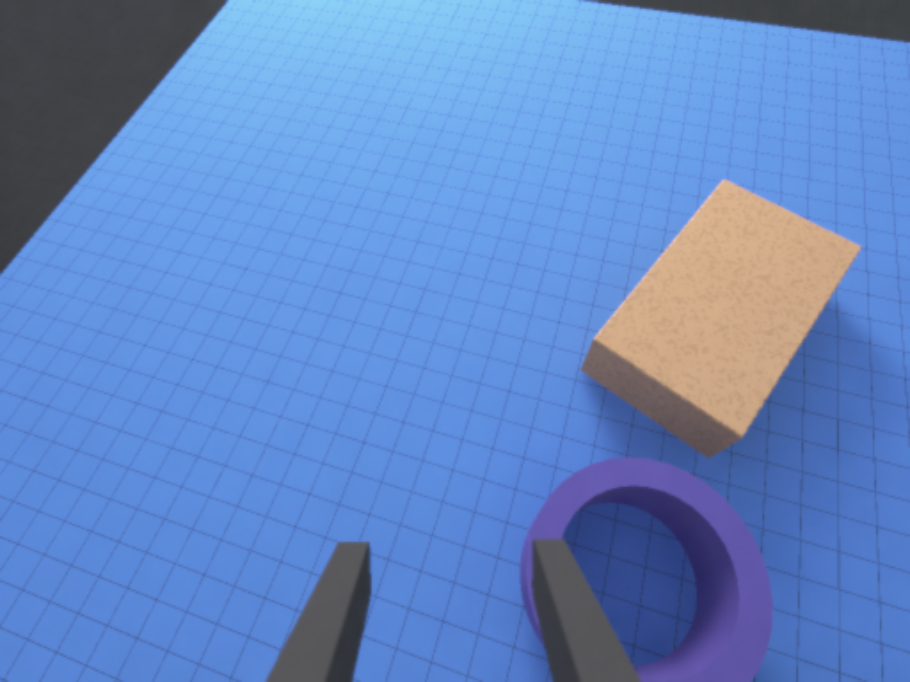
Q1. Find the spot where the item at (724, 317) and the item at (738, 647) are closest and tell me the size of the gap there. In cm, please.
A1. 3.3

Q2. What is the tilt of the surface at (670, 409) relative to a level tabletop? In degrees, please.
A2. 90

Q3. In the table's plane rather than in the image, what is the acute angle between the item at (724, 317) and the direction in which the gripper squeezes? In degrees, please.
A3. 49

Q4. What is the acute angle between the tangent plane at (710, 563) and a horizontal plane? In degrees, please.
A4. 90

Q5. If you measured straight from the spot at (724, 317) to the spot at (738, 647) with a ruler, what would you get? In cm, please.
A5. 15.8

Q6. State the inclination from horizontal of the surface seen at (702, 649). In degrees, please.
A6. 90

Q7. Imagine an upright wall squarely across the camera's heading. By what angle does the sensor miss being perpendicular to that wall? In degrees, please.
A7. 27

